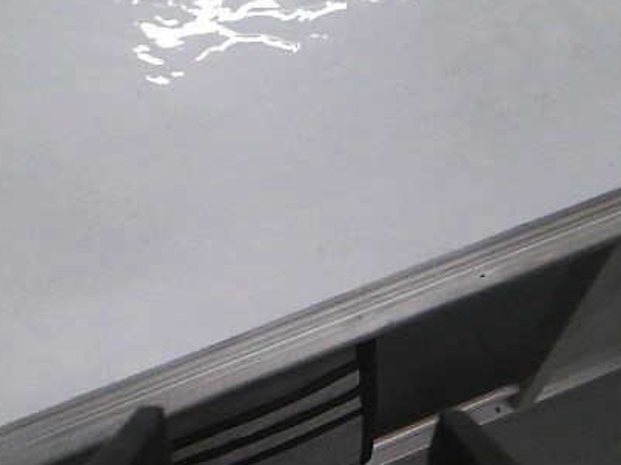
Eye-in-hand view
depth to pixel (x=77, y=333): 261 millimetres
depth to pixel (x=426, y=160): 277 millimetres
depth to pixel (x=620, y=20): 278 millimetres
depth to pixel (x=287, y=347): 281 millimetres
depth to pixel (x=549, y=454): 1104 millimetres
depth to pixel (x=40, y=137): 236 millimetres
